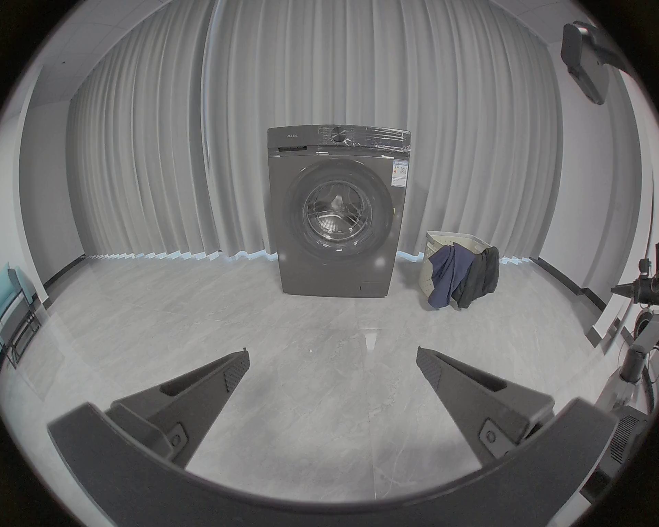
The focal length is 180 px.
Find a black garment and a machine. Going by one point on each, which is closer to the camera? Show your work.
Black garment: pixel (481, 280), depth ≈ 79.2 cm
Machine: pixel (337, 180), depth ≈ 70.6 cm
Depths: 70.6 < 79.2
Closer: machine
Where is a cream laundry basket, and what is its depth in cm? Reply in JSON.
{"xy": [433, 246], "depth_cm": 88.8}
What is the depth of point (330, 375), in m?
0.599
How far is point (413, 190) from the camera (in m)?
1.260
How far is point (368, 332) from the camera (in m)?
0.783
